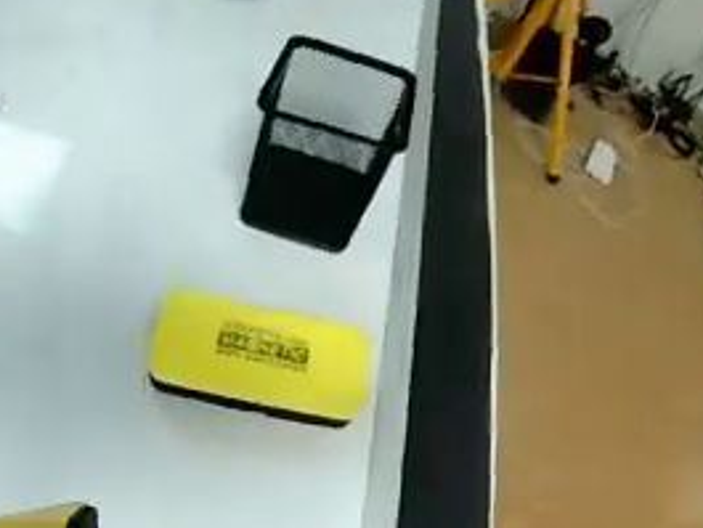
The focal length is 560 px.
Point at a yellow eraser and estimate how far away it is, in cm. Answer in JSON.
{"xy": [226, 354], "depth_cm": 25.9}
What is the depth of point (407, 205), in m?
0.393
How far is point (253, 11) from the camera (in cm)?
46.2
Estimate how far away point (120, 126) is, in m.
0.339
